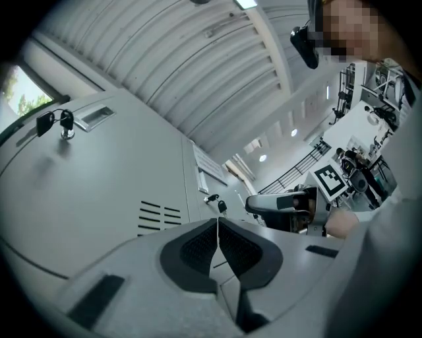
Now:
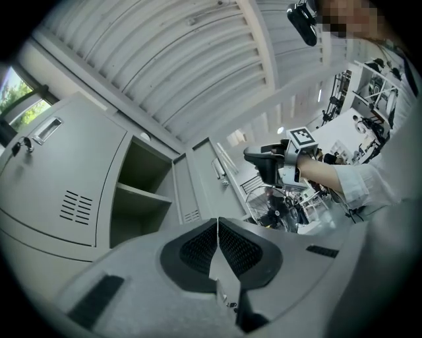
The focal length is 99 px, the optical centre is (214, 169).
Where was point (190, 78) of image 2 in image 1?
[213, 89]
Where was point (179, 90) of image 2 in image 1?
[202, 101]
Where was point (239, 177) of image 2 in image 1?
[256, 183]
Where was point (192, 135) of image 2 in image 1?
[215, 144]
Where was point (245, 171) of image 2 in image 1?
[263, 177]
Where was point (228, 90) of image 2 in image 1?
[247, 98]
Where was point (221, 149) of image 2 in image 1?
[237, 157]
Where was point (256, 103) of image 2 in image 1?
[275, 109]
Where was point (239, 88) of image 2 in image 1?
[257, 96]
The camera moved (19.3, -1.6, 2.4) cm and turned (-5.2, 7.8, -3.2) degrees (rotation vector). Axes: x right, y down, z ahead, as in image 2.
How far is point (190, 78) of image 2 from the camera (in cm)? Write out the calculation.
Match in image 1: (213, 89)
Lens distortion: too large to triangulate
Estimated depth ~ 97.8 cm
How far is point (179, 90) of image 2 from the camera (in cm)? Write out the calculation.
Match in image 1: (202, 101)
Lens distortion: too large to triangulate
Estimated depth ~ 104.2 cm
